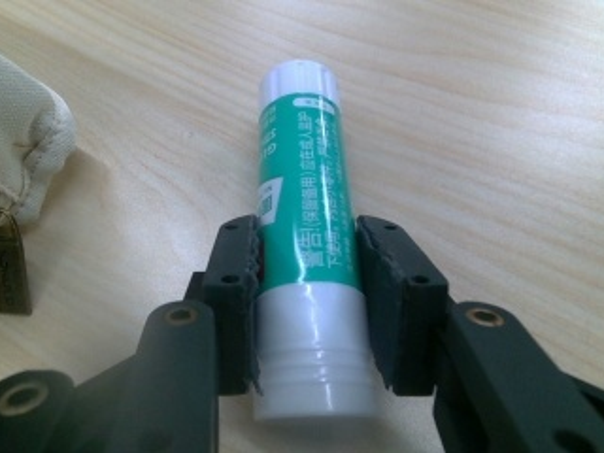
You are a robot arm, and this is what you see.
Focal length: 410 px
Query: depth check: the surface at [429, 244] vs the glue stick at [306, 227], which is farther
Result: The surface at [429, 244] is deeper.
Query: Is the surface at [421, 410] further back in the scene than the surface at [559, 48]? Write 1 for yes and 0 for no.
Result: 0
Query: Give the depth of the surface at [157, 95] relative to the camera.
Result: The depth is 14.8 centimetres.
